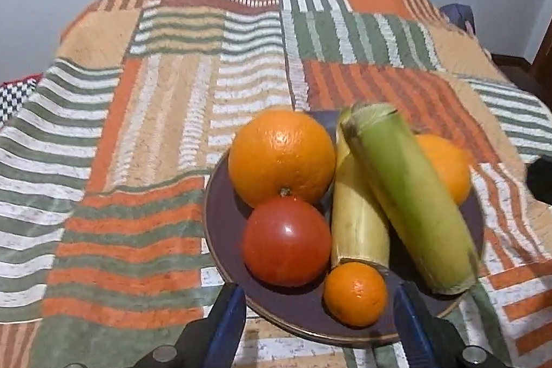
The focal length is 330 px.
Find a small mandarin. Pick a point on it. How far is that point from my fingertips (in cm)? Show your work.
Where the fingertips would meet: pixel (321, 291), depth ≈ 13.1 cm
Small mandarin: pixel (356, 293), depth ≈ 16.3 cm
Ahead = object depth − fingertip depth = 16.3 − 13.1 = 3.2 cm
Right of the fingertips ≈ 1.8 cm
Down from the fingertips ≈ 1.0 cm
Straight-line distance = √(ahead² + right² + down²) = √(3.2² + 1.8² + 1.0²) = 3.8 cm
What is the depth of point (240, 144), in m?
0.191
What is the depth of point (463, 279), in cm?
16.9
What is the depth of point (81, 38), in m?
0.305
